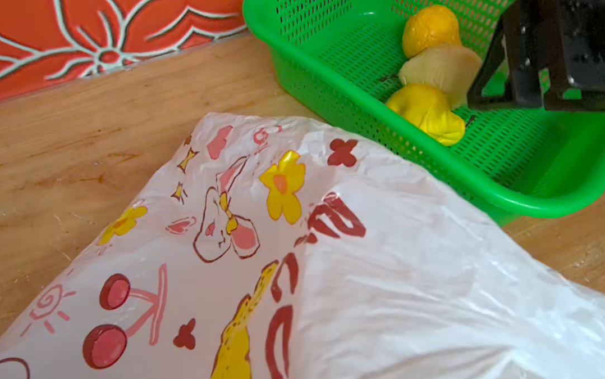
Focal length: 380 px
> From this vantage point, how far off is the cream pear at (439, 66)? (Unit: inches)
The cream pear at (439, 66) sits about 15.9in away.
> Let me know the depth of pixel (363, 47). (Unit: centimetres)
Pixel (363, 47) sits about 51.5cm away.
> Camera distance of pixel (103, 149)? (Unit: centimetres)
It's roughly 41.2cm from the lens.
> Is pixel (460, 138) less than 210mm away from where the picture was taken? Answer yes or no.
No
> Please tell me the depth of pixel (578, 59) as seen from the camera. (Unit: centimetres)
Looks like 24.5cm.
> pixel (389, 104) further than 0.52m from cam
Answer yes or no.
No
